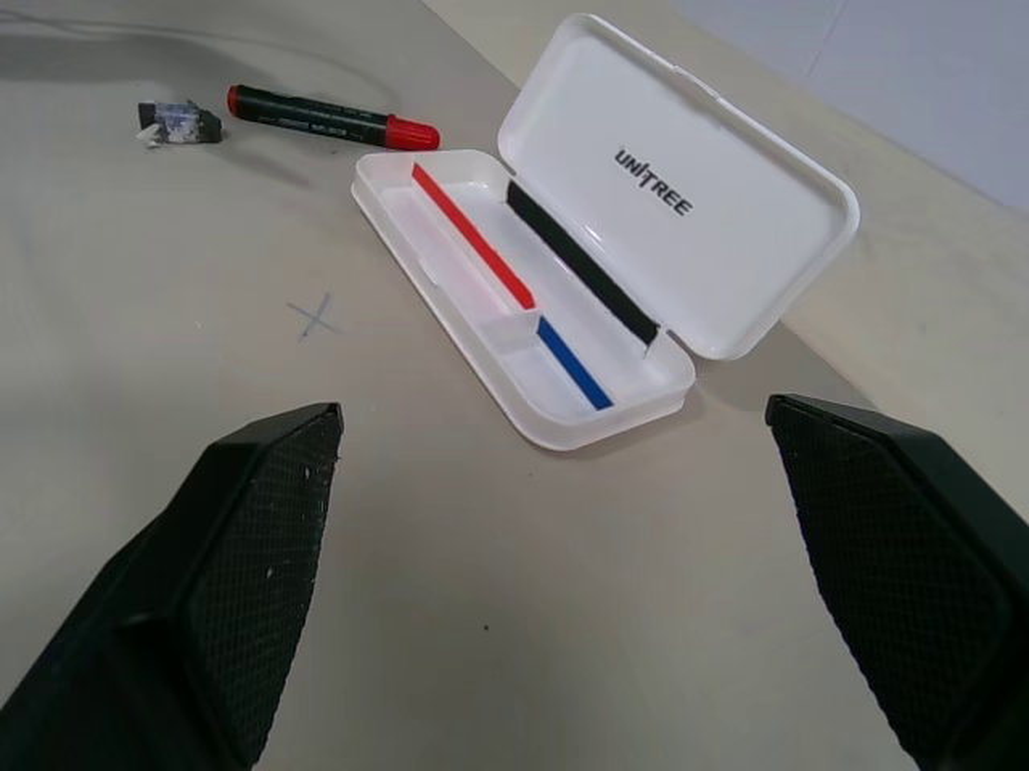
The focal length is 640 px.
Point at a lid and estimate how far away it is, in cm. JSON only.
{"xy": [698, 209], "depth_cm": 29.4}
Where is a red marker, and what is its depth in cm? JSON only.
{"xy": [254, 105], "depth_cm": 38.0}
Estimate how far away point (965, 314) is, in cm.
41.4
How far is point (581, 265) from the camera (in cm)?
33.4
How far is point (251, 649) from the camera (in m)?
0.07
